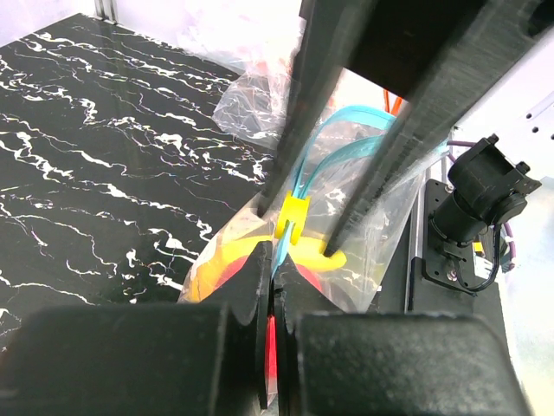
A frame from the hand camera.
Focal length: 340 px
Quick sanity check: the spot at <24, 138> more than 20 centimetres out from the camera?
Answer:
yep
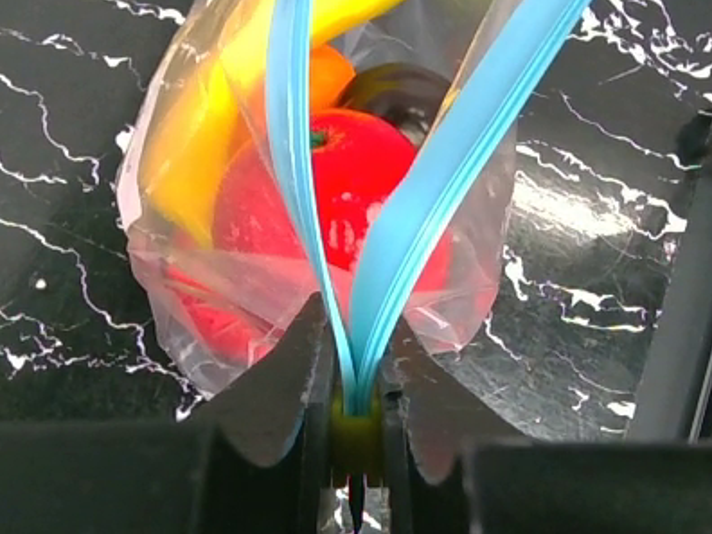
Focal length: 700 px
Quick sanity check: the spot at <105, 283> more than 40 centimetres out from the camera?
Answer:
nope
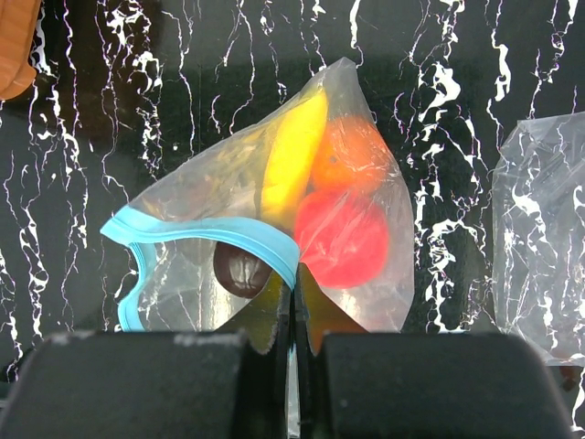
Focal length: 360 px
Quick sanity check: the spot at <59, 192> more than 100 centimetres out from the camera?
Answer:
nope
